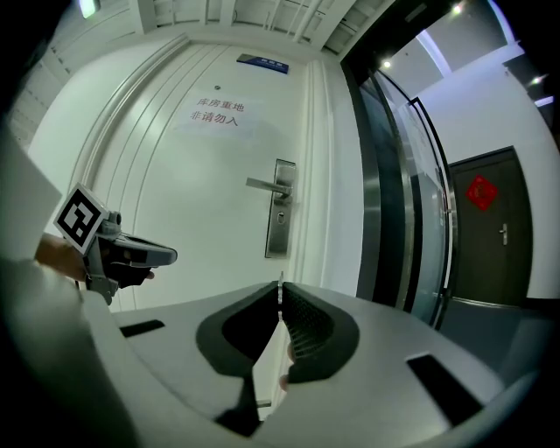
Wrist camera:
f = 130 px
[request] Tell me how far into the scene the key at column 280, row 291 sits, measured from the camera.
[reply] Depth: 101 mm.
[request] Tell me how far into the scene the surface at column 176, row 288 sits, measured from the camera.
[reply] Depth: 316 mm.
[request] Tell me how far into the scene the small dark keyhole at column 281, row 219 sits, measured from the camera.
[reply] Depth: 419 mm.
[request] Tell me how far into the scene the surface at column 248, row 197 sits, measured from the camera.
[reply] Depth: 407 mm.
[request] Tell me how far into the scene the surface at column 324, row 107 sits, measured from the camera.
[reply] Depth: 481 mm.
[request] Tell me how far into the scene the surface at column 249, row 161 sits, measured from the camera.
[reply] Depth: 415 mm.
